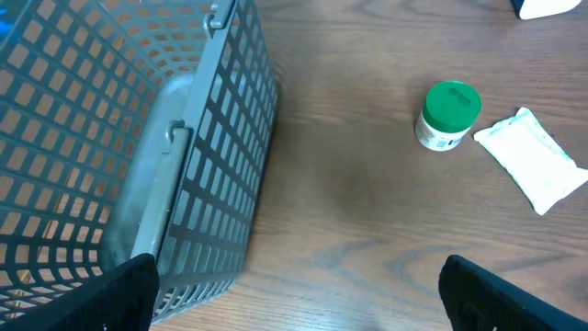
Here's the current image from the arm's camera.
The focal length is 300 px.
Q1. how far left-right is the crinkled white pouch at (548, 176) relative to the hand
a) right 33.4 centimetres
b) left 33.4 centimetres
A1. a

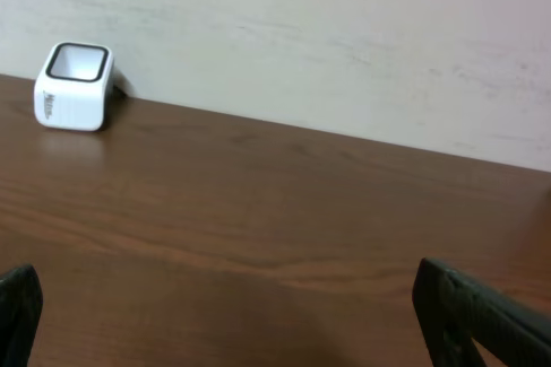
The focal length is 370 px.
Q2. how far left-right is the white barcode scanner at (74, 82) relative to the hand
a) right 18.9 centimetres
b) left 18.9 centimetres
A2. b

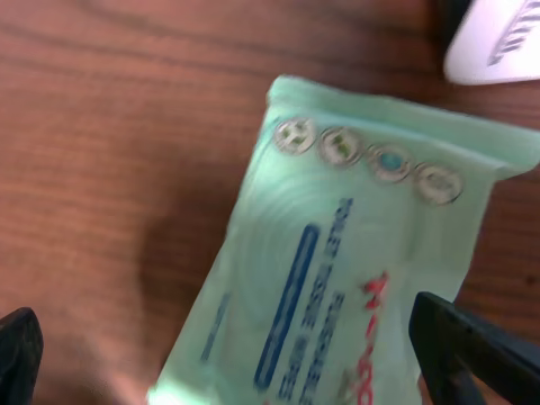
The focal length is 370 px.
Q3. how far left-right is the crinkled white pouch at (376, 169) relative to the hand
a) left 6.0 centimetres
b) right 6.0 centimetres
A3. b

